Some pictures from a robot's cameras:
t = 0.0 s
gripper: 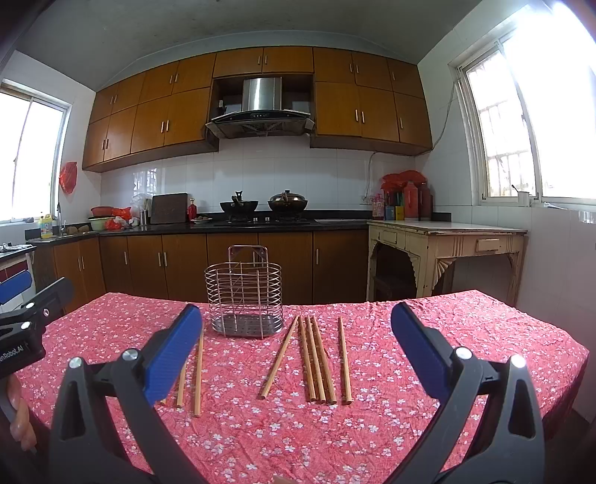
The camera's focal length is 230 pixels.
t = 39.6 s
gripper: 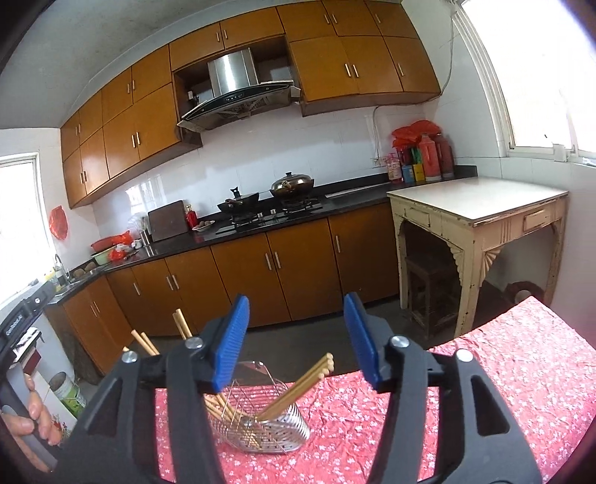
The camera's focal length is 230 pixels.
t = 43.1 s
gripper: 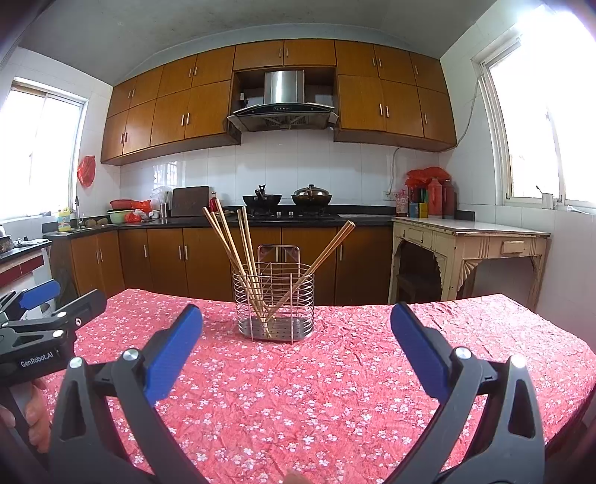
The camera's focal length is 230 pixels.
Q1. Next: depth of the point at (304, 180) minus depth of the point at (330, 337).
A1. 1.59 m.

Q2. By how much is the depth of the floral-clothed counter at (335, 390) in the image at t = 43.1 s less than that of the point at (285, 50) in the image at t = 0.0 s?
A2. 1.24 m.

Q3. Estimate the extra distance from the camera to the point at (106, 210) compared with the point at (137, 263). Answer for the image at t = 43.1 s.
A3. 0.28 m.

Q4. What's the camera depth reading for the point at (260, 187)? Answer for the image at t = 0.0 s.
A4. 2.02 m.

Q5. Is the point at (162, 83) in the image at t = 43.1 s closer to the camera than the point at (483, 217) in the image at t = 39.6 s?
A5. No.

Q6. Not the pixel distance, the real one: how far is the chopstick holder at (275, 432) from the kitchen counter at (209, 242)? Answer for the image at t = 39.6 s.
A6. 1.25 m.

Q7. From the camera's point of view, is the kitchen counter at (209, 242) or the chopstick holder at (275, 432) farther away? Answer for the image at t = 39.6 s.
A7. The kitchen counter.

